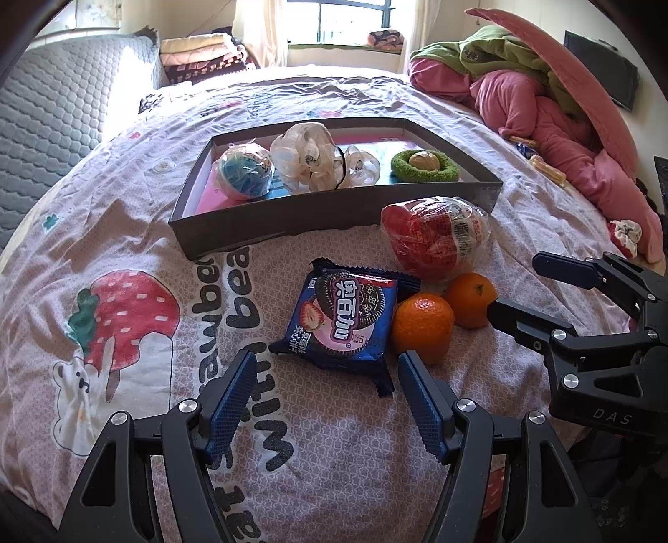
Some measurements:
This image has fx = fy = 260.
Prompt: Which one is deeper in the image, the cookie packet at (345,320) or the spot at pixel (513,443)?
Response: cookie packet at (345,320)

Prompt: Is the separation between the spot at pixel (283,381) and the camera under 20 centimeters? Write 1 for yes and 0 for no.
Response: 1

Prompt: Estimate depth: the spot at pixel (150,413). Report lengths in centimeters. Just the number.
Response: 10.3

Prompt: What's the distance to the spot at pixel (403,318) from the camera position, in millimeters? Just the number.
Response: 128

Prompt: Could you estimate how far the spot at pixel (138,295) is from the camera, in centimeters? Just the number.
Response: 14.4

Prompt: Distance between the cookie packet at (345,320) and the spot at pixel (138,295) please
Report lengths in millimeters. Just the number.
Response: 143

